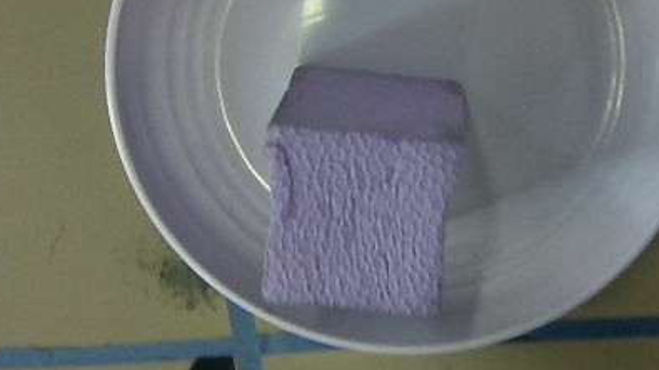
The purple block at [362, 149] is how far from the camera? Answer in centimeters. 22.0 cm
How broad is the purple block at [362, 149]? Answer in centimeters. 5.1 cm
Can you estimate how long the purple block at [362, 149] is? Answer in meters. 0.078 m
